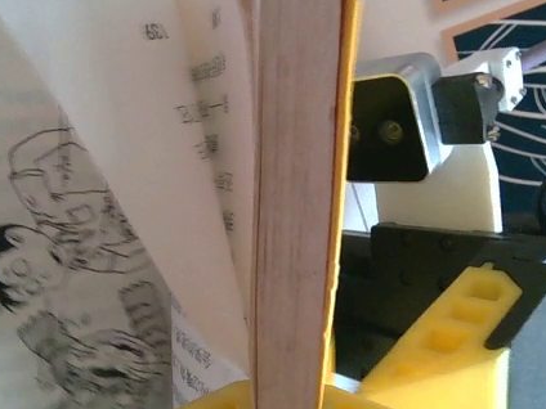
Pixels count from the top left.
For the yellow book @ 295,175 and the spot at pixel 223,395, which is farther from the camera?
=> The spot at pixel 223,395 is more distant.
How much distance separates the camera from the spot at pixel 442,102 in millimetres?
=> That's 174 mm.
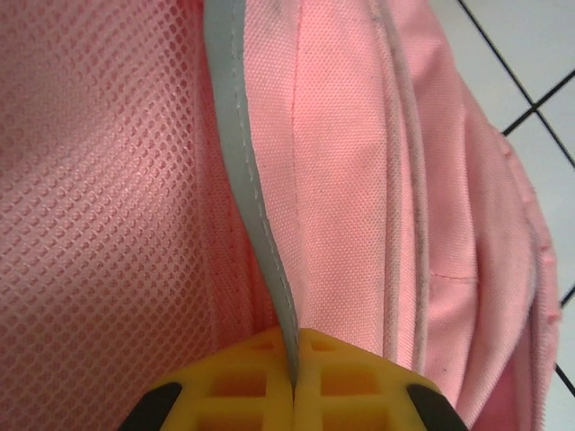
How much distance separates the camera from the student bag @ 359,180 in millimetres?
=> That's 105 mm.
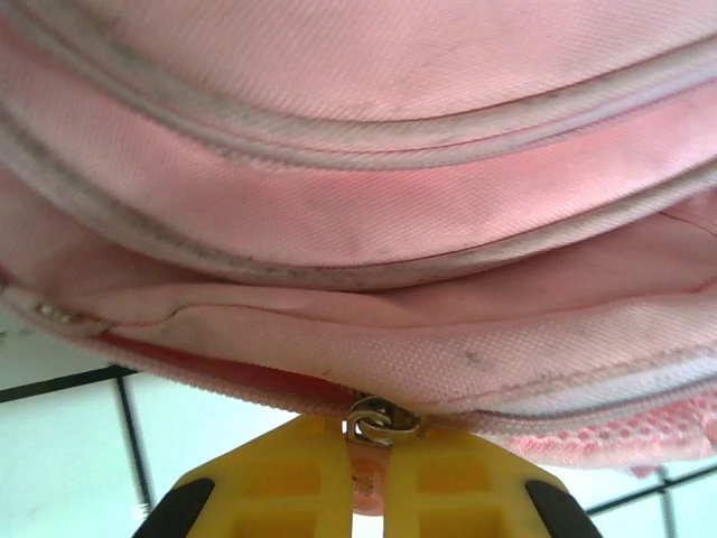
How much distance separates the camera from the metal slider @ 382,423 in millimetres?
=> That's 80 mm.
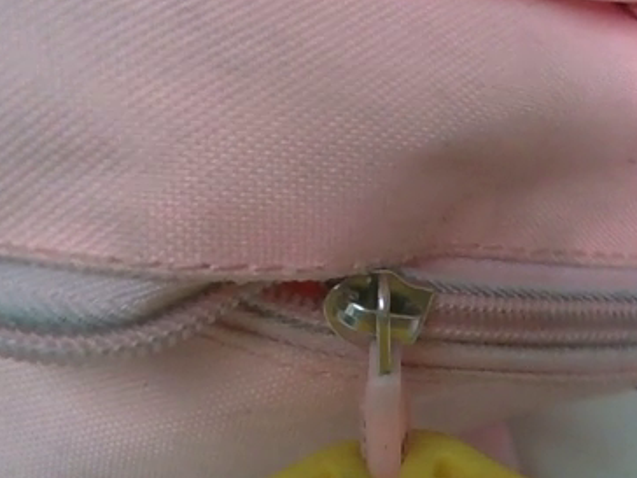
How much distance separates the camera from the student bag @ 251,97 in millimetres?
=> That's 74 mm.
